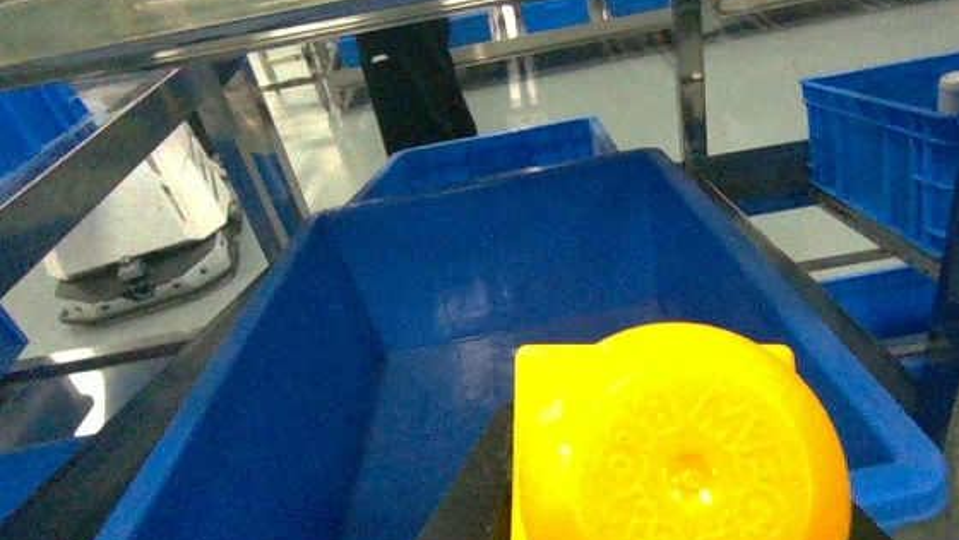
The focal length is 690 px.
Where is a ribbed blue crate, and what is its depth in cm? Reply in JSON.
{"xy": [500, 275], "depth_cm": 71.5}
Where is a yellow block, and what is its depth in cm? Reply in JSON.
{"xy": [682, 498], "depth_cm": 6.0}
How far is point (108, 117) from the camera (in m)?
0.800
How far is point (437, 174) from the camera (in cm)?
107.4
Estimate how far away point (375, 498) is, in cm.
55.3
